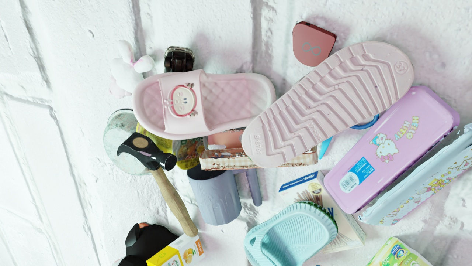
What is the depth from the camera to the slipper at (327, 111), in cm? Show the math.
Opposite edges: (243, 150), (407, 56)
Actual span parallel to the image plane ≈ 25.9 cm
Apparent span = √((407 - 243)² + (150 - 56)²) = 189 px
Focal length ≈ 340 px
Depth = focal length × actual span / apparent span = 340 × 25.9 / 189 = 46.6 cm
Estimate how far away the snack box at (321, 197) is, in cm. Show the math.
Opposite edges: (296, 178), (347, 250)
Actual span parallel to the image plane ≈ 15.2 cm
Apparent span = √((347 - 296)² + (250 - 178)²) = 88 px
Depth = focal length × actual span / apparent span = 340 × 15.2 / 88 = 58.7 cm
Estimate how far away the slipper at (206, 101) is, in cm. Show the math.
Opposite edges: (132, 109), (276, 95)
Actual span parallel to the image plane ≈ 22.0 cm
Apparent span = √((276 - 132)² + (109 - 95)²) = 145 px
Depth = focal length × actual span / apparent span = 340 × 22.0 / 145 = 51.6 cm
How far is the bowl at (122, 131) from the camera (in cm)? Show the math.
Opposite edges: (121, 108), (138, 175)
Actual span parallel to the image plane ≈ 14.3 cm
Apparent span = √((138 - 121)² + (175 - 108)²) = 69 px
Depth = focal length × actual span / apparent span = 340 × 14.3 / 69 = 70.5 cm
